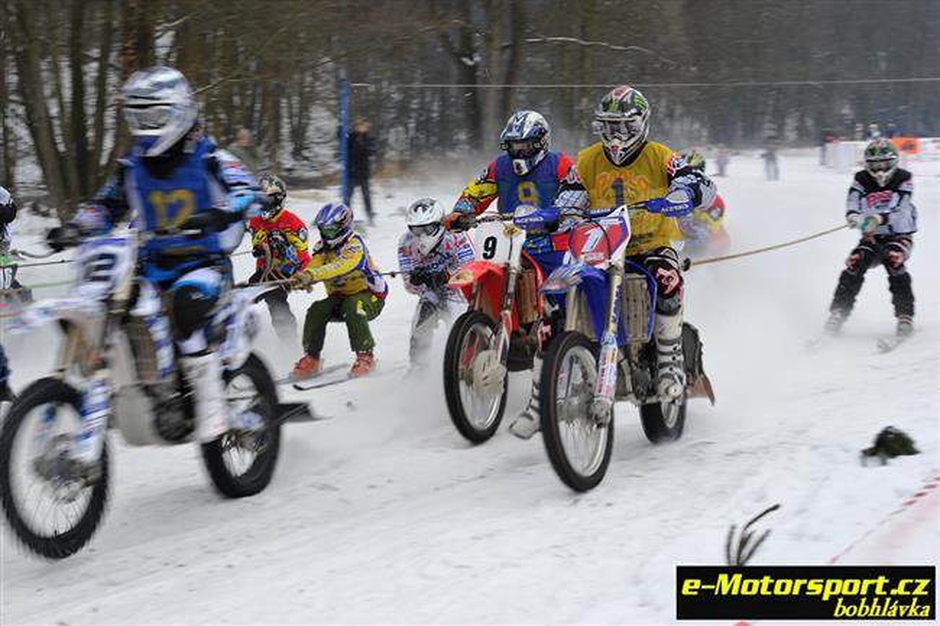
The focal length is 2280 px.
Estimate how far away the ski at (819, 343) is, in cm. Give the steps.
Edges: (805, 348), (834, 337)
Real size ≈ 30.4 cm
Size in pixels = √((834 - 805)² + (348 - 337)²) = 31 px
Depth = focal length · real size / size in pixels = 2280 · 30.4 / 31 = 2235.9 cm
